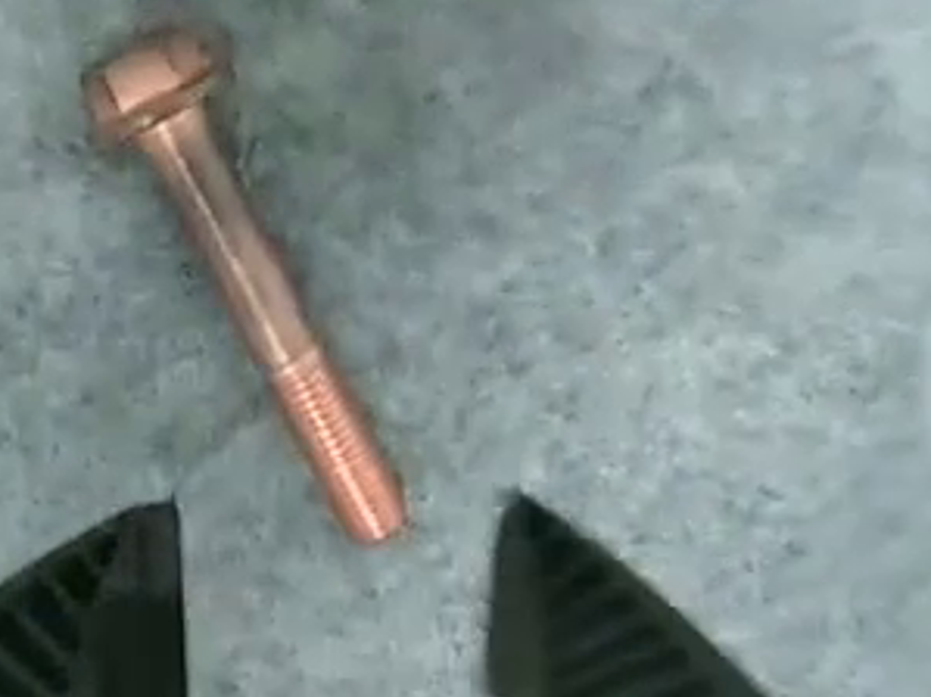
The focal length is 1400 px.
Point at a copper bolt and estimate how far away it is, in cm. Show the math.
Location: (151, 91)
Edge pixels: (137, 38), (324, 493)
Apparent size = √((324 - 137)² + (493 - 38)²) = 492 px
Physical size ≈ 6.6 cm
Depth = focal length · physical size / apparent size = 1400 · 6.6 / 492 = 18.8 cm
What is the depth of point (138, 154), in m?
0.19
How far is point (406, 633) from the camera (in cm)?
20.4
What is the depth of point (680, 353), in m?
0.20
